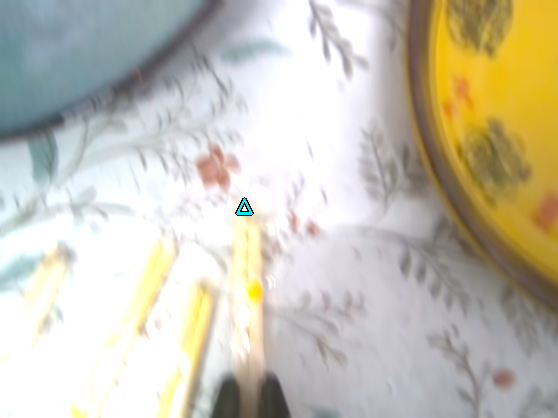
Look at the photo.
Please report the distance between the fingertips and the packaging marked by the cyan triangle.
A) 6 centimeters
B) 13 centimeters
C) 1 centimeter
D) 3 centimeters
A
